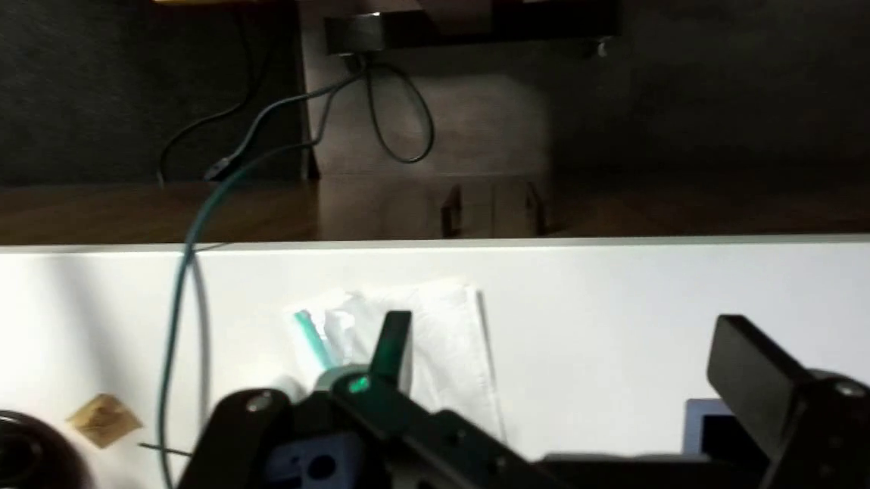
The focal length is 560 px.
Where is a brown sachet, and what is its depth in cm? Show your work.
Pixel: (98, 422)
Opposite edges: (86, 402), (119, 440)
Size in the image = √((119 − 86)² + (440 − 402)²) = 50 px
Actual size ≈ 5.4 cm
Depth = focal length × actual size / size in the image = 560 × 5.4 / 50 = 60.5 cm
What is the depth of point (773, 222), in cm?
64.0
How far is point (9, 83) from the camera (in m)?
1.33
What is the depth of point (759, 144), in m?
1.31
